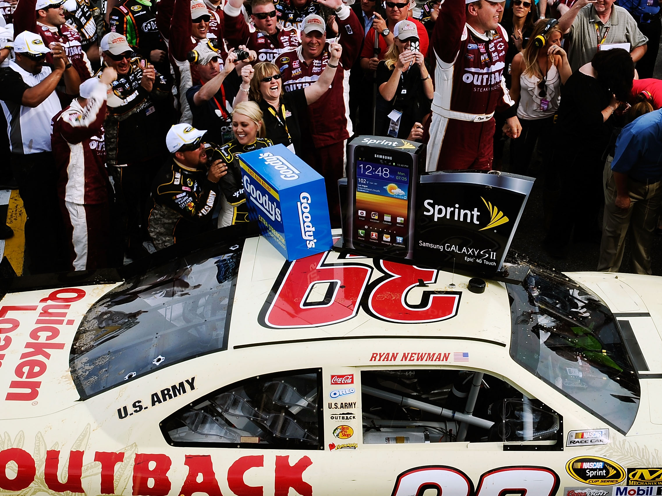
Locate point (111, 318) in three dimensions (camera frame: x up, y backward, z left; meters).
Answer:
(-0.35, -4.88, 1.09)

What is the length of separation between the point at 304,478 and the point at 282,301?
0.83 metres

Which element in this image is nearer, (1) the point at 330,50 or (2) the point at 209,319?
(2) the point at 209,319

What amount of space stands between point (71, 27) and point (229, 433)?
4.71 metres

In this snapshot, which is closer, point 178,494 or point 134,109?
point 178,494

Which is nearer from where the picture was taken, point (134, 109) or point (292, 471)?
point (292, 471)

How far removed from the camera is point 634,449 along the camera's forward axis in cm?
413

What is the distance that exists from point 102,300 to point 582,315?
98.7 inches

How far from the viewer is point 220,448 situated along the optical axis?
4280 mm

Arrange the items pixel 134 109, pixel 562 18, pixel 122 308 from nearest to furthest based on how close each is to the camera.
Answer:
pixel 122 308, pixel 134 109, pixel 562 18

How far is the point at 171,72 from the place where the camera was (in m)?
8.03

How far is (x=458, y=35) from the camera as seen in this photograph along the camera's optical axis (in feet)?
21.5

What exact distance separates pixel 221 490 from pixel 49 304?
1599mm

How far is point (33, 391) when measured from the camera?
4512 mm

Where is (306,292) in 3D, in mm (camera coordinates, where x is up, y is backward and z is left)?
(-211, -4544, 111)

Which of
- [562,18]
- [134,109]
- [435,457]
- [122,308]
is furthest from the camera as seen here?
[562,18]

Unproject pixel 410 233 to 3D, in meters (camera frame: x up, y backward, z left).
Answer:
(0.07, -4.74, -0.39)

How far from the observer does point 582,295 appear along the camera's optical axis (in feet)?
16.6

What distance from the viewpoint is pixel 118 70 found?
6.69 m

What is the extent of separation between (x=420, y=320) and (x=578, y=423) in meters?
0.85

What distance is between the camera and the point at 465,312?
4.42 metres

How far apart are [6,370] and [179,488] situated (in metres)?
1.09

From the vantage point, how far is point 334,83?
283 inches
